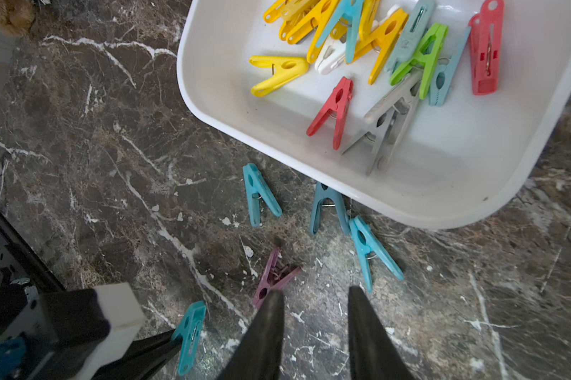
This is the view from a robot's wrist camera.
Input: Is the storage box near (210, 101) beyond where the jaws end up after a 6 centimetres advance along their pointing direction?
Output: yes
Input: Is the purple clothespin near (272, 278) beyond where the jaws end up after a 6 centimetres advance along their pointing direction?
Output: yes
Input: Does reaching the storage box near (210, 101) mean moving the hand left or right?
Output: left
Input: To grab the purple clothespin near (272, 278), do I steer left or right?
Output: left
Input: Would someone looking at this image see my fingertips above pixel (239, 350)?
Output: yes
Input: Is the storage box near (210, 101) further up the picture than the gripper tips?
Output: yes
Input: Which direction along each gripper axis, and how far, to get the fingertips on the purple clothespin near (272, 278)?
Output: 4.0 centimetres to the left, 10.1 centimetres down, 9.4 centimetres forward
